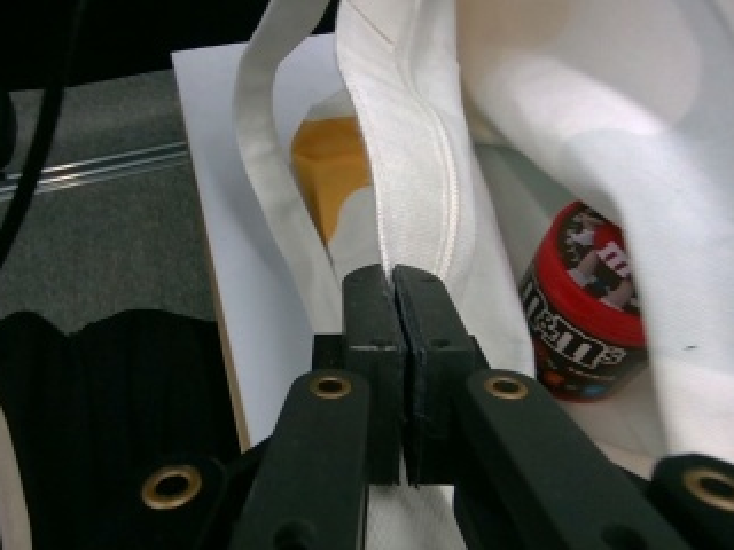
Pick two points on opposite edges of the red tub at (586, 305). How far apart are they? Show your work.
Actual span: about 8.6 cm
Opposite edges: (560, 212), (601, 398)
Apparent span = sqrt((601 - 560)^2 + (398 - 212)^2) = 190 px
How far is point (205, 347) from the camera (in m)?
0.380
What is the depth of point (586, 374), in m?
0.211
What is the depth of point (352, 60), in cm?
14.6
